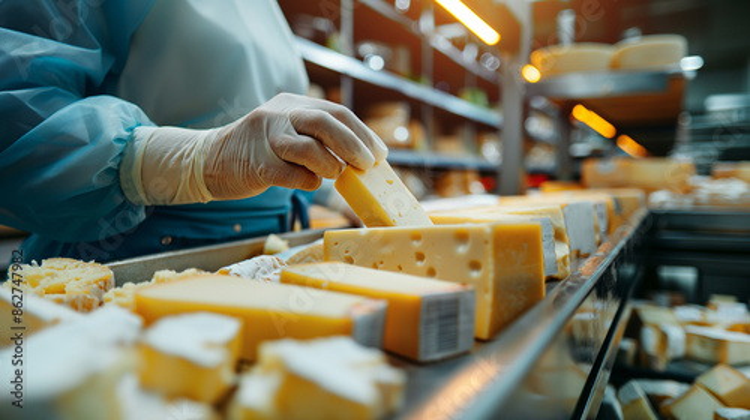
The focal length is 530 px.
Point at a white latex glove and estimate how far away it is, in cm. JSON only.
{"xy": [249, 153], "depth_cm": 40.1}
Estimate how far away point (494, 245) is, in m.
0.265
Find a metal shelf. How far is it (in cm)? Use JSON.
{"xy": [396, 83], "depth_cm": 133.2}
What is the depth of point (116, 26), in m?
0.482
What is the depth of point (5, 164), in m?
0.408
